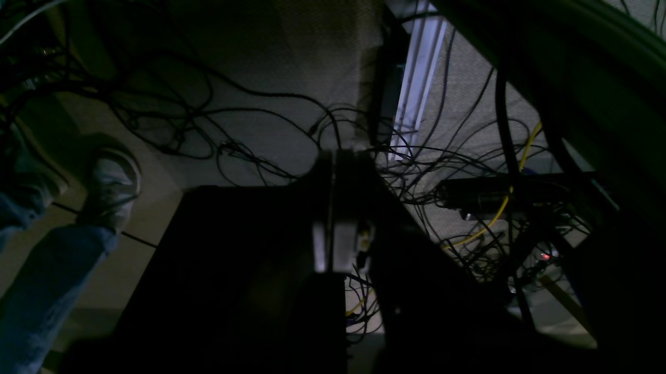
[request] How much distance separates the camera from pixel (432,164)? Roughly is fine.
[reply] Approx. 750 mm
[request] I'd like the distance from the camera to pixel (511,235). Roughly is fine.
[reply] Approx. 937 mm
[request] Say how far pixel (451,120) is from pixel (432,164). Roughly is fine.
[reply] Approx. 134 mm
